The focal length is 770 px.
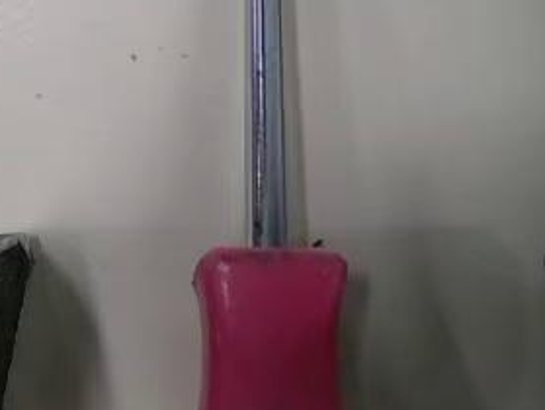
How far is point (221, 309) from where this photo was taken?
0.09 metres

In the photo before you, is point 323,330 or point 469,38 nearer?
point 323,330

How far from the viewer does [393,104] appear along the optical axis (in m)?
0.11

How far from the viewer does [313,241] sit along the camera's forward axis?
0.338 feet

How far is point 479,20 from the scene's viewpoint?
117 mm

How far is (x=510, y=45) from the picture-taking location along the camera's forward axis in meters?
0.12

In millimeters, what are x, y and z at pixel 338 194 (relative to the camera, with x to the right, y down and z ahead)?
(9, -2, 105)

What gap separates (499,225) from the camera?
0.11 metres

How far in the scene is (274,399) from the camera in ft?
0.28

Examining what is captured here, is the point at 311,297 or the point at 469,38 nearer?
the point at 311,297

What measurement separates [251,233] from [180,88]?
0.02 metres

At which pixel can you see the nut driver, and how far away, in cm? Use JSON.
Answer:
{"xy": [260, 401], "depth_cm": 8.5}

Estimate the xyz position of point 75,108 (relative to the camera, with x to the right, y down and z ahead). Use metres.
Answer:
(-0.027, -0.013, 0.105)

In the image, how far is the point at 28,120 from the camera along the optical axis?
0.10 metres

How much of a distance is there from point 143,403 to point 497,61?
0.07 meters

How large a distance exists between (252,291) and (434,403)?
1.11 inches

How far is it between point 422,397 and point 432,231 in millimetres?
22
